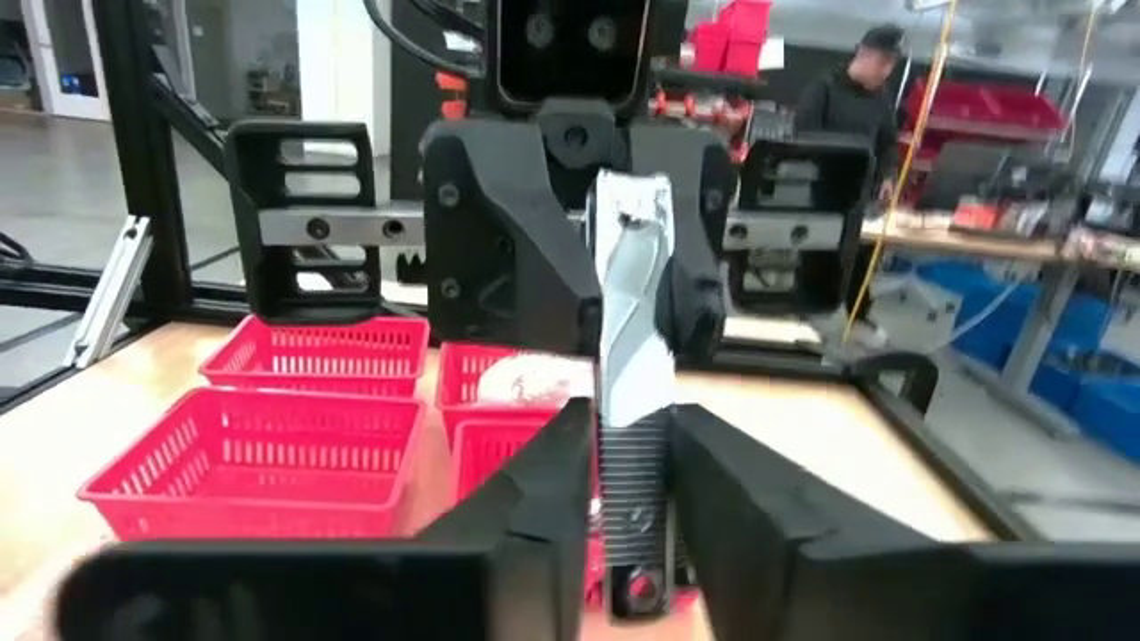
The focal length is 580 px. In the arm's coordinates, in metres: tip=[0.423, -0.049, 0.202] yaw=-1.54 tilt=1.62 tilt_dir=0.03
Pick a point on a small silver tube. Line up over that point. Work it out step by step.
Small silver tube: at (627, 339)
Spot straight below the gripper: (629, 420)
Error right in the image ≈ -0.003 m
Error up in the image ≈ -0.001 m
Image right, in the arm's axes = (cos(yaw), sin(yaw)) = (cos(-1.54), sin(-1.54)) = (0.031, -1.000)
Image up, in the arm's axes = (-sin(yaw), cos(yaw)) = (1.000, 0.031)
Move = error right · image right + error up · image up = -0.003 · (0.031, -1.000) + (-0.001) · (1.000, 0.031) = (-0.001, 0.003) m
Goal = tip + move = (0.423, -0.049) + (-0.001, 0.003) = (0.422, -0.046) m
Length of the move = √((-0.001)² + 0.003²) = 0.003 m
Lined up before the move (within 0.02 m)? 0.003 < 0.02, so yes
